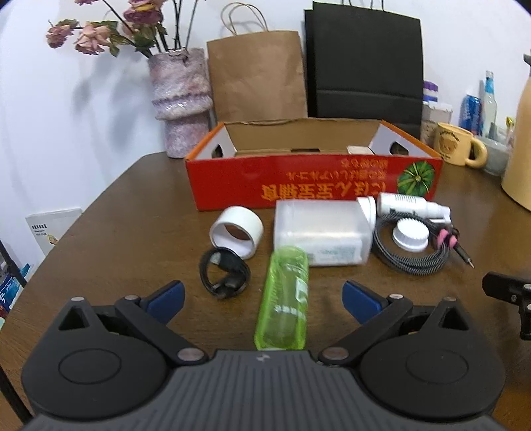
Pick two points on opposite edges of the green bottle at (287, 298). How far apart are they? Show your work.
Physical size ≈ 3.0 cm
Edges: (262, 297), (307, 299)
Apparent size = √((307 - 262)² + (299 - 297)²) = 45 px
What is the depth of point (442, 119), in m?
0.451
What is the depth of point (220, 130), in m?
0.428
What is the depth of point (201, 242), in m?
0.263
